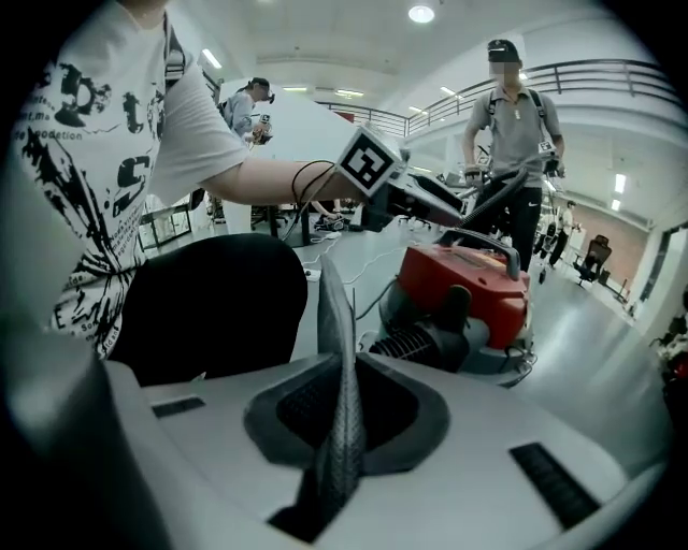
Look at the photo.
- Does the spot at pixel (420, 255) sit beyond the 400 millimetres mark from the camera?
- no
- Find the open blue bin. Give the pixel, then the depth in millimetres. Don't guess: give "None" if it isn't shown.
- None
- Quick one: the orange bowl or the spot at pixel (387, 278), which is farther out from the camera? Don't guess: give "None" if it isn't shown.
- None
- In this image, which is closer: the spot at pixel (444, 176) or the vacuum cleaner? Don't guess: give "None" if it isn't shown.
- the vacuum cleaner
